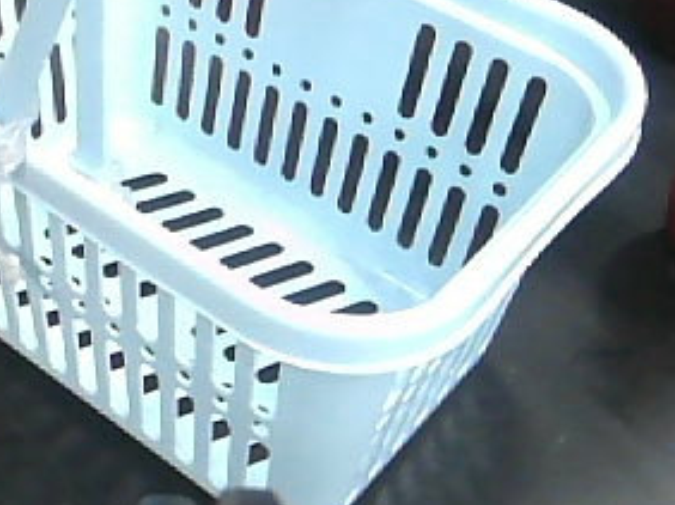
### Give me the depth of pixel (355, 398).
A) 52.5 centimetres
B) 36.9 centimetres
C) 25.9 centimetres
B)

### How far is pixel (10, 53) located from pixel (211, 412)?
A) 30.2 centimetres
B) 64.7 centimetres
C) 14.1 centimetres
C)

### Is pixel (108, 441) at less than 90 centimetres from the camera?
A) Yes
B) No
A)

